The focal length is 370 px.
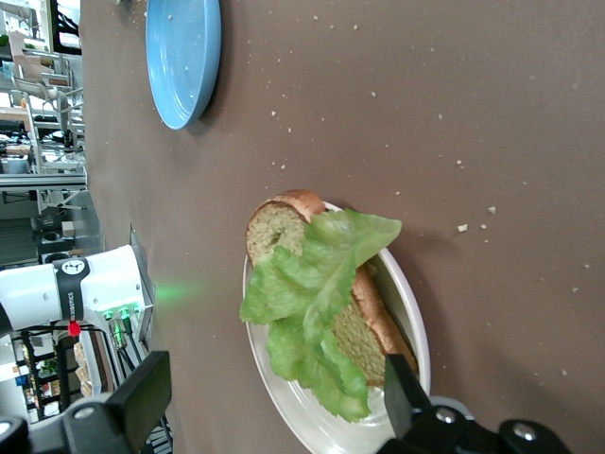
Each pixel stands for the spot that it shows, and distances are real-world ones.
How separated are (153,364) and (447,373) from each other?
159 millimetres

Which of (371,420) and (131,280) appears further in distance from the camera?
(131,280)

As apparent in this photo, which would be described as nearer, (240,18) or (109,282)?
(240,18)

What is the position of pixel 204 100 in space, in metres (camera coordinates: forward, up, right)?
(0.388, 0.136, -0.107)

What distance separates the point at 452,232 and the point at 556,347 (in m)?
0.07

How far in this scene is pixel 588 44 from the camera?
0.465 feet

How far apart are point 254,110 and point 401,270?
0.21 metres

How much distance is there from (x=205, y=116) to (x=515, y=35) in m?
0.34

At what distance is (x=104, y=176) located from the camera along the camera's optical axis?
985 millimetres

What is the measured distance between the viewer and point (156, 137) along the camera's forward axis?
1.913 ft

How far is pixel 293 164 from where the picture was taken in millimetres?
302

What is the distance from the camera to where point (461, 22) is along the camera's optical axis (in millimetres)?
179

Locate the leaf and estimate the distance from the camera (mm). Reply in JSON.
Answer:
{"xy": [314, 300], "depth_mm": 228}

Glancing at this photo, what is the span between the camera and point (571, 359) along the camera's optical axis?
15.8cm

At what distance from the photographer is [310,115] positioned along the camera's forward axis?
0.28 meters

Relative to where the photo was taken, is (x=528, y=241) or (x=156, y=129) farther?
(x=156, y=129)

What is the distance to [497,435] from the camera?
0.10 metres

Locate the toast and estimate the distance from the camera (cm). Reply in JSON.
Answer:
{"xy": [368, 317], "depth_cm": 21.8}

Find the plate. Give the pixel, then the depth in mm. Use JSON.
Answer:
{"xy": [408, 300], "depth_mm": 196}

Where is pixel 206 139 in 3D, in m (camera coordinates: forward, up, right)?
(0.430, 0.105, -0.116)
